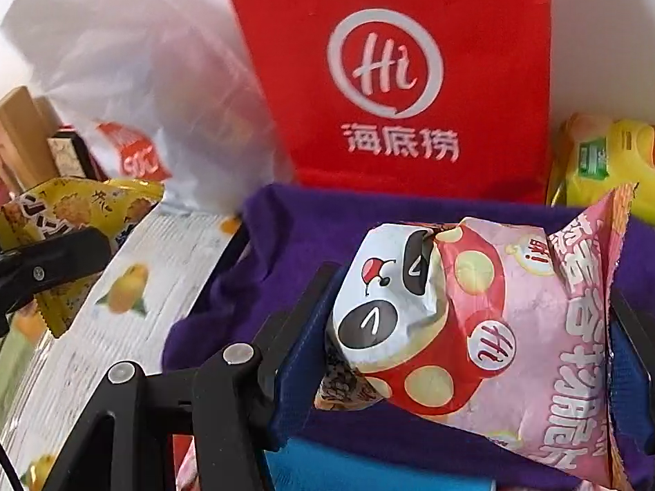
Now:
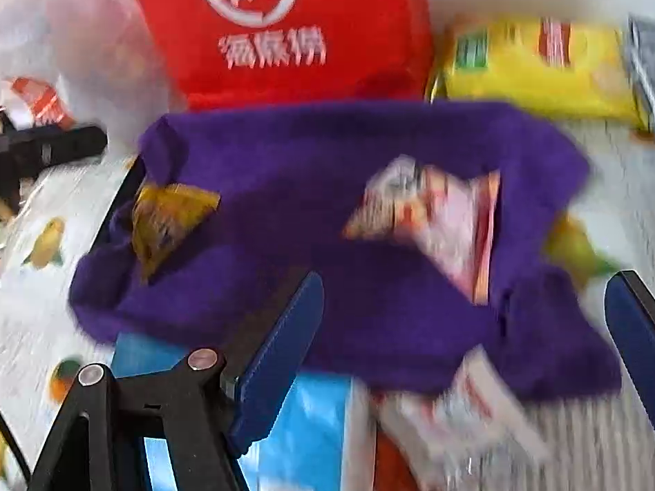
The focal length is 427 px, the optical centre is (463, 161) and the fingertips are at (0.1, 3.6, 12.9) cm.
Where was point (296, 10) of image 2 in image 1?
[434, 110]
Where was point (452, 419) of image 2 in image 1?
out of view
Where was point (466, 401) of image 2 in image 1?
out of view
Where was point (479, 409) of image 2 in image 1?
out of view
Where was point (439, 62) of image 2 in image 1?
[560, 167]
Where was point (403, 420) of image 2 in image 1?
out of view
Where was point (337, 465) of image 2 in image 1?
out of view
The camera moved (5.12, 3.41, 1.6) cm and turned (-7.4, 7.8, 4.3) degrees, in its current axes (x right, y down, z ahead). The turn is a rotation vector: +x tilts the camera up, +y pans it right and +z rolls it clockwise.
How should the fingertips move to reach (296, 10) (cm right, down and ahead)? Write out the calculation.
In image 1: (434, 110)
Lens distortion: too large to triangulate
Estimated depth ≈ 26.8 cm
Right of the camera ≈ -11.6 cm
Down from the camera ≈ -10.5 cm
Offset = (right, down, depth) - fingertips = (-11.6, -10.5, 26.8) - (0.1, 3.6, 12.9) = (-11.7, -14.1, 13.9) cm
Between the fingers? no
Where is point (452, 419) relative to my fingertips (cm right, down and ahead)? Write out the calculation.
In image 1: out of view, so can't triangulate
Estimated depth ≈ 16.7 cm
Right of the camera ≈ -0.5 cm
Down from the camera ≈ 11.6 cm
Offset = (right, down, depth) - fingertips = (-0.5, 11.6, 16.7) - (0.1, 3.6, 12.9) = (-0.6, 8.0, 3.8) cm
Between the fingers? no
